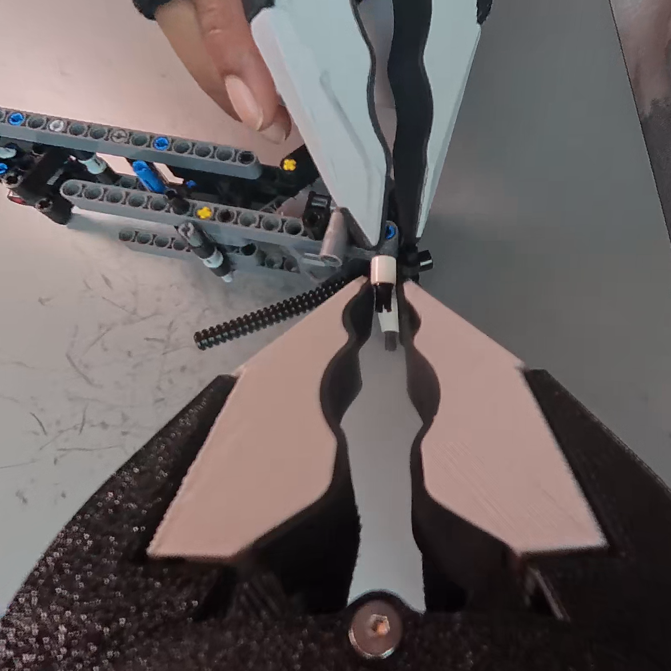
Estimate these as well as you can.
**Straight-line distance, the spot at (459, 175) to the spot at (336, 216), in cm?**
8.6 cm

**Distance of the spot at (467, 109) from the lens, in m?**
0.203 m

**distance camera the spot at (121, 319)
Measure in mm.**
245 mm

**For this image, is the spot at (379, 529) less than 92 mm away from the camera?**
no

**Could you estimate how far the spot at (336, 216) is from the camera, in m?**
0.146 m

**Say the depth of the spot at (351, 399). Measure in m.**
0.114 m

